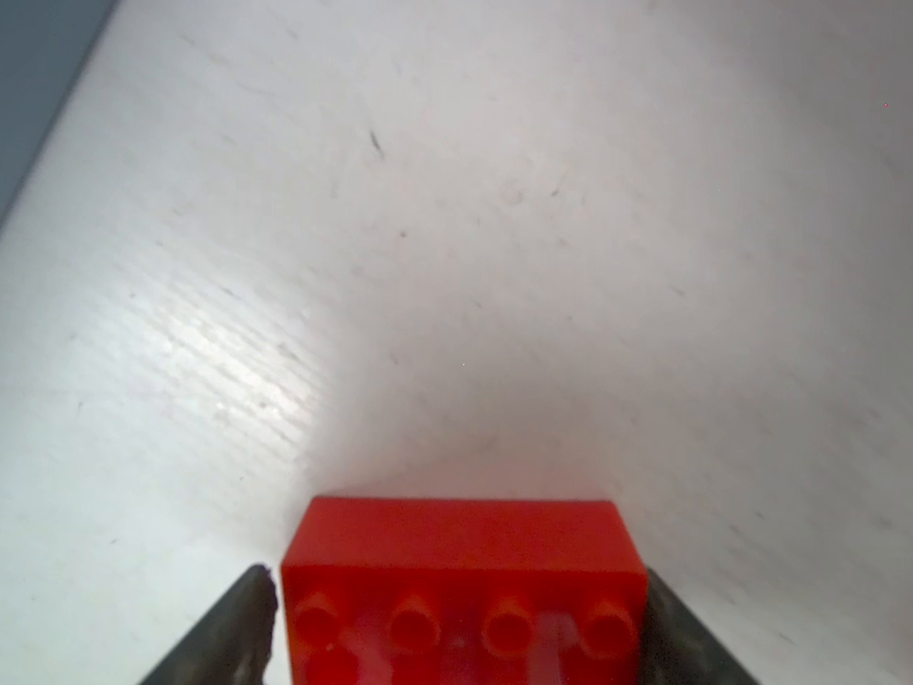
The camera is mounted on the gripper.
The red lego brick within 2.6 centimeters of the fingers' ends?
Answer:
yes
